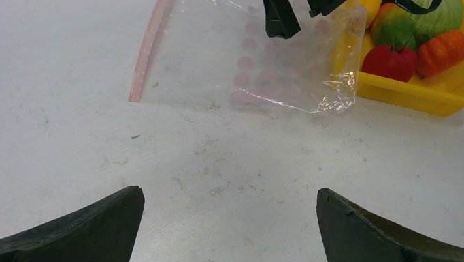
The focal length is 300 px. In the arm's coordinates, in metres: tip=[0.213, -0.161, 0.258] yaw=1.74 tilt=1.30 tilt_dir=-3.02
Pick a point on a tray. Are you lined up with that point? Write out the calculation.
Tray: at (428, 95)
Going straight down, the gripper lands at: (206, 248)
Gap right in the picture ≈ 0.323 m
Gap up in the picture ≈ 0.222 m
Picture right, in the arm's axes = (cos(yaw), sin(yaw)) = (cos(1.74), sin(1.74)) = (-0.168, 0.986)
Picture up, in the arm's axes = (-sin(yaw), cos(yaw)) = (-0.986, -0.168)
Move = gap right * picture right + gap up * picture up = 0.323 * (-0.168, 0.986) + 0.222 * (-0.986, -0.168) = (-0.273, 0.281) m
Target = tip + move = (0.213, -0.161) + (-0.273, 0.281) = (-0.060, 0.120) m
Distance to move = sqrt((-0.273)^2 + 0.281^2) = 0.392 m
Lined up (within 0.02 m)? 0.392 >= 0.02, so no
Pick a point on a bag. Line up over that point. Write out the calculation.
Bag: at (252, 61)
Going straight down, the gripper lands at: (206, 248)
Gap right in the picture ≈ 0.061 m
Gap up in the picture ≈ 0.304 m
Picture right, in the arm's axes = (cos(yaw), sin(yaw)) = (cos(1.74), sin(1.74)) = (-0.168, 0.986)
Picture up, in the arm's axes = (-sin(yaw), cos(yaw)) = (-0.986, -0.168)
Move = gap right * picture right + gap up * picture up = 0.061 * (-0.168, 0.986) + 0.304 * (-0.986, -0.168) = (-0.310, 0.009) m
Target = tip + move = (0.213, -0.161) + (-0.310, 0.009) = (-0.097, -0.152) m
Distance to move = sqrt((-0.310)^2 + 0.009^2) = 0.310 m
Lined up to begin with (within 0.02 m)? 0.310 >= 0.02, so no
